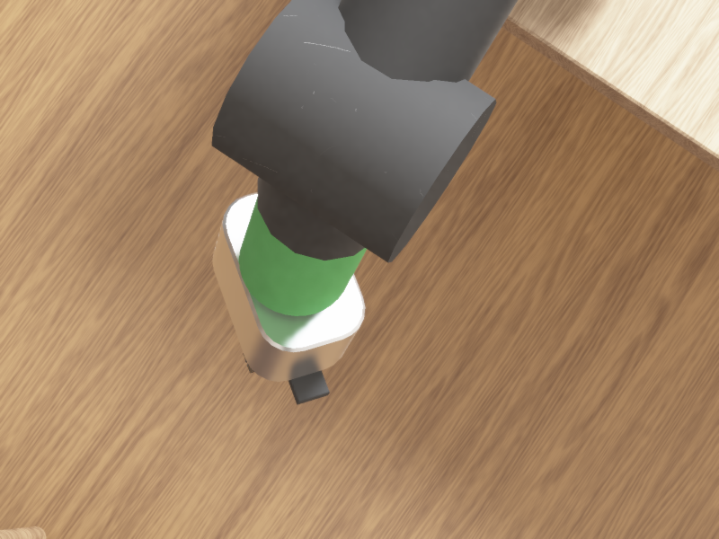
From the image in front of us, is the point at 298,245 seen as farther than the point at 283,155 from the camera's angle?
Yes

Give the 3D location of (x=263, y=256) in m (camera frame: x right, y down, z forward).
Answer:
(-0.043, -0.006, 0.642)

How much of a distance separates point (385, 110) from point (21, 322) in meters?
1.425

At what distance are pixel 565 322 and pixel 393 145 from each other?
138.0 centimetres

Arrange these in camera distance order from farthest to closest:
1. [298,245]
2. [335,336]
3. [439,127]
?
[335,336] > [298,245] > [439,127]

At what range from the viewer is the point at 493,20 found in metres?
0.536

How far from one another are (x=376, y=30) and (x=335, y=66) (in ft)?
0.065

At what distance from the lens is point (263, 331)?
68.1cm

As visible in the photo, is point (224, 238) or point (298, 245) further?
point (224, 238)

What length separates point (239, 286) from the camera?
2.282 ft

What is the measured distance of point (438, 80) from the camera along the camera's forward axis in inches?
21.03

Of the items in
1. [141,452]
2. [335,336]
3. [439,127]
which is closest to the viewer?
[439,127]

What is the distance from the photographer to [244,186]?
1899mm

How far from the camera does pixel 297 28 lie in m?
0.529

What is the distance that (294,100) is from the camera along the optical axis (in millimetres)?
526

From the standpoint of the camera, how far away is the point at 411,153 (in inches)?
20.50

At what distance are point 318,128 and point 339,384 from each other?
4.423 feet

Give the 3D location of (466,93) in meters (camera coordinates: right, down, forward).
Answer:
(0.040, -0.065, 0.537)

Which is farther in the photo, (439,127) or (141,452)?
(141,452)

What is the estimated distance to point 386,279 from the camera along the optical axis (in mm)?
1880

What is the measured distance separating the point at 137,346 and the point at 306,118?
4.512ft

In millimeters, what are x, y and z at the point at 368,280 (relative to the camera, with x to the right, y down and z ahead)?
(11, 15, 1880)

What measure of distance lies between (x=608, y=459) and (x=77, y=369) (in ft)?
2.273
